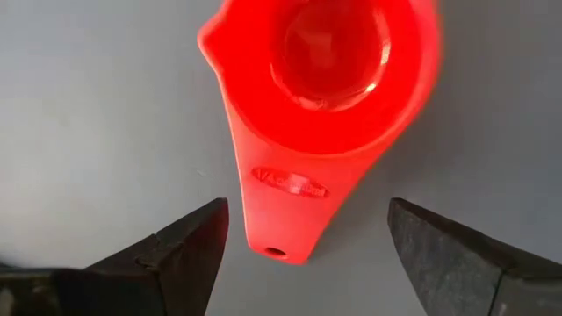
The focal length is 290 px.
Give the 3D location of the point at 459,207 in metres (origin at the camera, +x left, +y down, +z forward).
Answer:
(-0.073, 0.019, 0.116)

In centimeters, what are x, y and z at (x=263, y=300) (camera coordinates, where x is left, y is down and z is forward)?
(1.1, 7.9, 15.9)

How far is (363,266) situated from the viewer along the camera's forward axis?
0.448ft

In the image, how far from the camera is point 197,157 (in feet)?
0.442

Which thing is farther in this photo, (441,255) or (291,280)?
(291,280)

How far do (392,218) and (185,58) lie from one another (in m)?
0.104

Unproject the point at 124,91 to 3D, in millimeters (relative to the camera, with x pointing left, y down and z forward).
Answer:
(74, -32, 131)

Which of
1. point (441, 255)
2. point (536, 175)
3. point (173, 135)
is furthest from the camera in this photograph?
point (173, 135)

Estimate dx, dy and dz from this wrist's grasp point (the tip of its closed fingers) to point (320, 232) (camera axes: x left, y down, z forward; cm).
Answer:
(-0.6, 1.1, 1.0)

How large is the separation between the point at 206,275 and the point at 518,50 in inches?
4.86

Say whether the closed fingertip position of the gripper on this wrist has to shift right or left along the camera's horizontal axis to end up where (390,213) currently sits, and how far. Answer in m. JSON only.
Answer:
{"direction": "right", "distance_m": 0.030}

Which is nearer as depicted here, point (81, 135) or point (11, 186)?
point (81, 135)

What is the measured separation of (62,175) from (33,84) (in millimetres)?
50

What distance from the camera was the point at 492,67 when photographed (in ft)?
0.316

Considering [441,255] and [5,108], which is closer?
[441,255]

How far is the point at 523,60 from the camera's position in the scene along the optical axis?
9.4cm

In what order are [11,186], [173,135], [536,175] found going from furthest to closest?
[11,186], [173,135], [536,175]

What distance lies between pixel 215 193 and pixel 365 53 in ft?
0.301

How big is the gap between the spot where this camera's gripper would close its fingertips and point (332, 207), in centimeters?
0.9

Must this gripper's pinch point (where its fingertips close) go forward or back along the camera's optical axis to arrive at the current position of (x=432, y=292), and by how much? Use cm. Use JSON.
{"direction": "back", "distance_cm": 3.0}

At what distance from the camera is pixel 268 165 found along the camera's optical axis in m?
0.099

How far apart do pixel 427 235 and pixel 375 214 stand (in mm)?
44

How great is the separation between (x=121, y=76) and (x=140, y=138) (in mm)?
29

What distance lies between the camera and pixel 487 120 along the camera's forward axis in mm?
102

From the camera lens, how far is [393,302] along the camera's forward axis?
0.140m

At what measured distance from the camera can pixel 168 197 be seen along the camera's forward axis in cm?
14.7

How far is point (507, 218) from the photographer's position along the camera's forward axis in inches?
4.46
